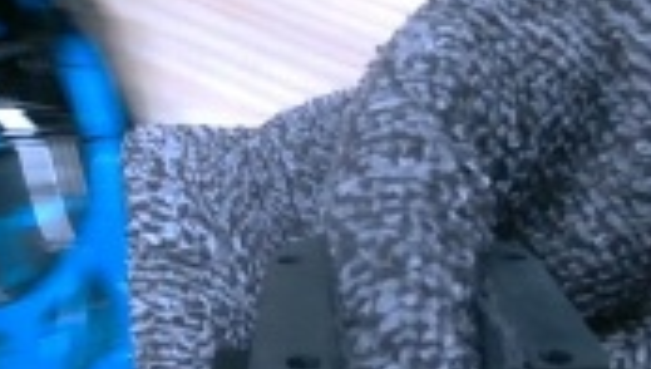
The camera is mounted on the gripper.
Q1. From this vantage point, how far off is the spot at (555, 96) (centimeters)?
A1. 10.1 cm

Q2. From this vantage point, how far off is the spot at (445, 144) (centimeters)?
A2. 9.6 cm

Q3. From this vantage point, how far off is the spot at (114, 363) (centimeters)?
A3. 15.5 cm

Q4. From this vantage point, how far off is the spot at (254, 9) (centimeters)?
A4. 22.6 cm

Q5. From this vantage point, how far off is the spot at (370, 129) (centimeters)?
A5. 9.8 cm

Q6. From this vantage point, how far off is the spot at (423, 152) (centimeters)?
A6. 9.5 cm

